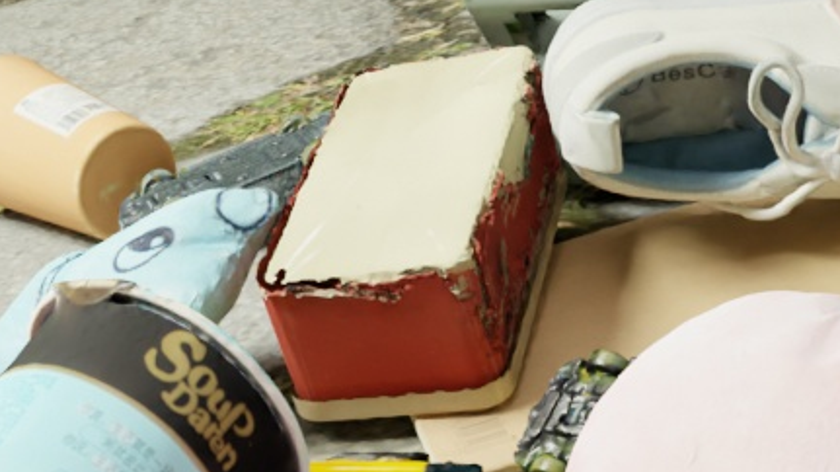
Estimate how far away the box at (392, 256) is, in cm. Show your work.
Opposite edges: (410, 63), (410, 416)
Physical span ≈ 13.4 cm
Span in pixels = 416 - 63 = 353 px
Focal length ≈ 1790 px
Distance = focal length × physical span / span in pixels = 1790 × 13.4 / 353 = 67.9 cm
